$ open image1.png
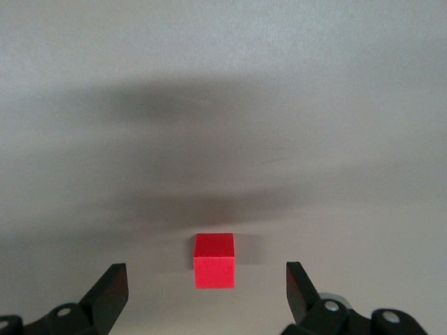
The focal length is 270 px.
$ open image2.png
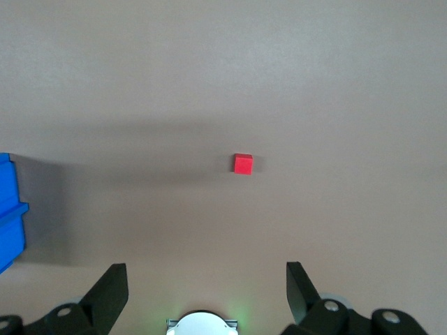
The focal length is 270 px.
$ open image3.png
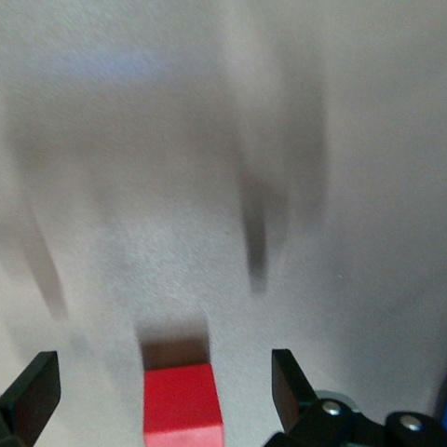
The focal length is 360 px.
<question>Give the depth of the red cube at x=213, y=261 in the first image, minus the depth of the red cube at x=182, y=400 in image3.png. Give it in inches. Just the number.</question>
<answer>2.6</answer>
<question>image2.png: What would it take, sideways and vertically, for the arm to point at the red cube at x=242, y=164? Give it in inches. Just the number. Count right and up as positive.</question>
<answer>[2.0, 0.9]</answer>
